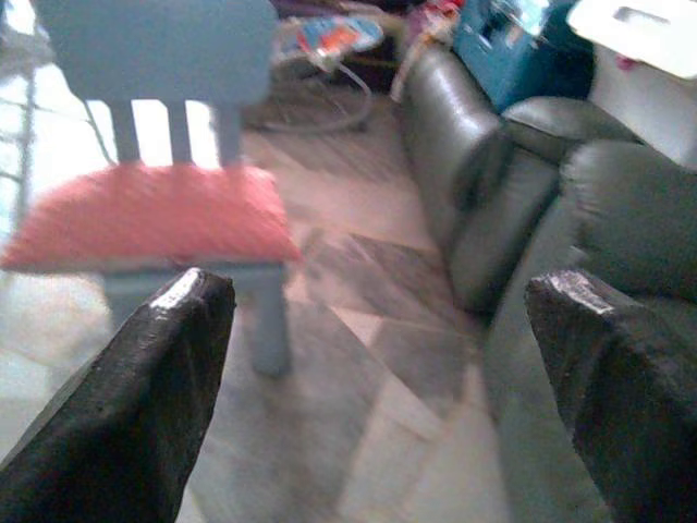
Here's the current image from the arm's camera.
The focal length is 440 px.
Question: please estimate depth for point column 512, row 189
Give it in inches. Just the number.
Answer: 34.6

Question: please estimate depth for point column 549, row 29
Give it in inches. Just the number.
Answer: 33.8

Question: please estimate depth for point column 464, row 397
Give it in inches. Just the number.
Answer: 37.8

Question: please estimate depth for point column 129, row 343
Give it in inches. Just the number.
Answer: 2.6

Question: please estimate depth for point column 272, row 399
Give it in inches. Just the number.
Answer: 34.9

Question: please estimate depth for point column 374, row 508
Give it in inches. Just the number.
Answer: 30.6

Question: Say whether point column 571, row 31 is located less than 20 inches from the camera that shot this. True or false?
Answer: False.

